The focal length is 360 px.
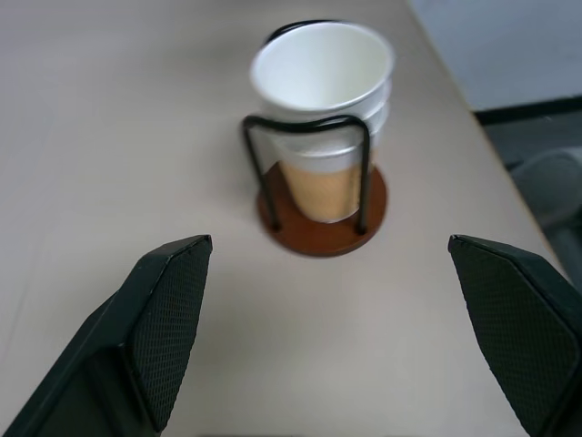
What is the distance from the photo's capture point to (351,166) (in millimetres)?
216

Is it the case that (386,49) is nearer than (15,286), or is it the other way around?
(386,49)

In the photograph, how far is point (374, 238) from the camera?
0.893 ft

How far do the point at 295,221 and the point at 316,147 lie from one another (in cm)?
9.2

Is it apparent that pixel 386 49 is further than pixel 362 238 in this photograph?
No

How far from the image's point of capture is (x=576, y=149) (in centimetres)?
40.2

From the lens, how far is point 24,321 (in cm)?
27.4

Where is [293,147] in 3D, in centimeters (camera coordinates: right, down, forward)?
(0.1, -4.0, 19.9)

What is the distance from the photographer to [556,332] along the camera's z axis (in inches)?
2.42

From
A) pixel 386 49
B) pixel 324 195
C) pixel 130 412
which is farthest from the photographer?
pixel 324 195

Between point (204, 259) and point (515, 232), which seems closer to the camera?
point (204, 259)

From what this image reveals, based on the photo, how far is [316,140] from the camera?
0.630ft

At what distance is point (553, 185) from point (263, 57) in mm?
386

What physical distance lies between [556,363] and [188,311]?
73 millimetres

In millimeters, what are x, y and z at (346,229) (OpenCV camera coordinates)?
(41, 7, 269)

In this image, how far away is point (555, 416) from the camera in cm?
6.2

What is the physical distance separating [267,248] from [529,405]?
21.9 cm

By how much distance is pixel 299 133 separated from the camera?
0.598 feet

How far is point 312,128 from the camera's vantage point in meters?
0.179

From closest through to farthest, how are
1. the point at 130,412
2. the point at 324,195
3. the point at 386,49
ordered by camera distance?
the point at 130,412, the point at 386,49, the point at 324,195

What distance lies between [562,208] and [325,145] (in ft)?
1.179

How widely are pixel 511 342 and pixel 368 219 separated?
20.0cm

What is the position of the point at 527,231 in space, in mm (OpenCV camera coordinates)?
(175, 9, 262)
